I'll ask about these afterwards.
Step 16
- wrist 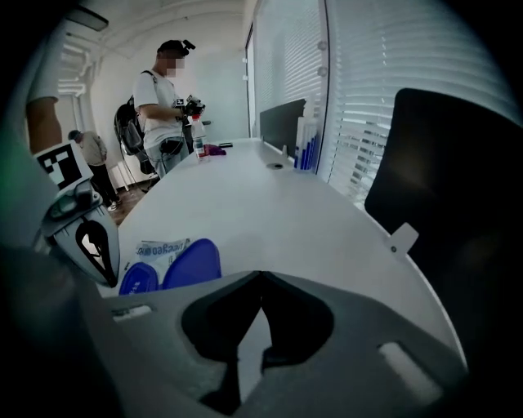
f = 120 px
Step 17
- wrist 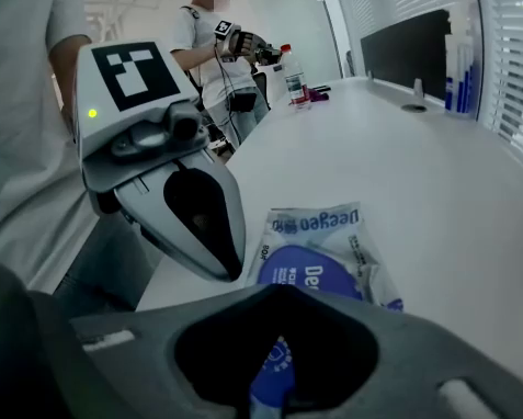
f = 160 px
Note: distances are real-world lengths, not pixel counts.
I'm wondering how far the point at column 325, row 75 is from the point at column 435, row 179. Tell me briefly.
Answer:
Just about 229.5 cm.
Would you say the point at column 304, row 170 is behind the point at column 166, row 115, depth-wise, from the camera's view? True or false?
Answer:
True.
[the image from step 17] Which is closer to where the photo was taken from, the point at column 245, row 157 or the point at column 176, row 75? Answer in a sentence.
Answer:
The point at column 176, row 75 is in front.
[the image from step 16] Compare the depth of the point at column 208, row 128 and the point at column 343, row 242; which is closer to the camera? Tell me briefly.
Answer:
The point at column 343, row 242, I think.
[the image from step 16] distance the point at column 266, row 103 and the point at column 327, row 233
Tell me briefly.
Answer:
Looks like 108.1 cm.
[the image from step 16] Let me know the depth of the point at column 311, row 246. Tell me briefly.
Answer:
About 19.0 cm from the camera.
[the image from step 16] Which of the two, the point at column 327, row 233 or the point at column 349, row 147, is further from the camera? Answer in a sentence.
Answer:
I think the point at column 349, row 147.
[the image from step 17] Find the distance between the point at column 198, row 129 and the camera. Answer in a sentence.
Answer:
It's about 12.1 cm away.
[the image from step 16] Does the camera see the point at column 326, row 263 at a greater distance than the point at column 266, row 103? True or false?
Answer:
False.
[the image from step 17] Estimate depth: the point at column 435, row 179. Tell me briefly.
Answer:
About 13.8 cm from the camera.
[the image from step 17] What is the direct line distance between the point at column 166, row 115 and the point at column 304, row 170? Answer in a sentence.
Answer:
It comes to 20.5 cm.
